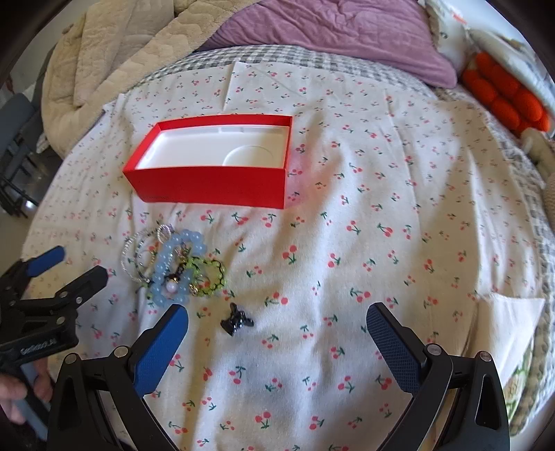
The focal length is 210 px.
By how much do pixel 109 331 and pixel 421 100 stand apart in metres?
0.610

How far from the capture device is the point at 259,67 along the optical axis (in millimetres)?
296

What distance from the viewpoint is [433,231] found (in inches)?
8.00

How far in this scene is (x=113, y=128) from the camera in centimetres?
31.5

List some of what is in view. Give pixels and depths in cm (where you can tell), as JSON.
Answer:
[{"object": "small black hair clip", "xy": [237, 322], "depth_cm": 16.0}, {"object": "red box", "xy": [212, 183], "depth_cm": 18.9}, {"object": "bracelets", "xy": [173, 267]}, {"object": "cherry-print sheet", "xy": [347, 243], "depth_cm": 20.1}]

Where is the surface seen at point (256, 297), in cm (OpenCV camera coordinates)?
(-1.9, 4.5, 17.7)

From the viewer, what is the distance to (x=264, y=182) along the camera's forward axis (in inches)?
7.24

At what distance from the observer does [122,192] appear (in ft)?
0.749

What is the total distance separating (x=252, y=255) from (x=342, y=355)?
0.119 meters

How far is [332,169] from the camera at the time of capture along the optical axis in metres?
0.229

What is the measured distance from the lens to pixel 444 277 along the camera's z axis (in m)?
0.174

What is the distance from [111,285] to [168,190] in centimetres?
12.5

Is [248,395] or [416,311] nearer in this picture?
[248,395]

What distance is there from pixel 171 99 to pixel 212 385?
0.464m

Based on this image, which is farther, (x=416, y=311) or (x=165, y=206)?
(x=165, y=206)

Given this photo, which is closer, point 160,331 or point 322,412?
point 160,331

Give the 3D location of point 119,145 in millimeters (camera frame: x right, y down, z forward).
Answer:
(-285, -177, 274)

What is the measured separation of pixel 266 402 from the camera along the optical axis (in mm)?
136
